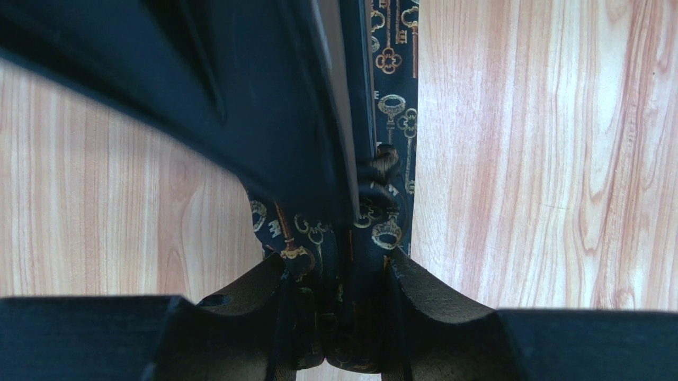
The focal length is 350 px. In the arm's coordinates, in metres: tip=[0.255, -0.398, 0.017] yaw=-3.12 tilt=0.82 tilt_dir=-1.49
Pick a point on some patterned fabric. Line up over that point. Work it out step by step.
Patterned fabric: at (335, 257)
Going straight down, the gripper lands at: (342, 237)
Error right in the picture ≈ 0.001 m
Error up in the picture ≈ 0.001 m
Picture right, in the arm's axes = (cos(yaw), sin(yaw)) = (cos(-3.12), sin(-3.12)) = (-1.000, -0.022)
Picture up, in the arm's axes = (-sin(yaw), cos(yaw)) = (0.022, -1.000)
Move = error right * picture right + error up * picture up = 0.001 * (-1.000, -0.022) + 0.001 * (0.022, -1.000) = (-0.001, -0.001) m
New position = tip + move = (0.255, -0.398) + (-0.001, -0.001) = (0.254, -0.399) m
Length of the move = sqrt((-0.001)^2 + (-0.001)^2) = 0.001 m
Already lined up (within 0.02 m)? 0.001 < 0.02, so yes
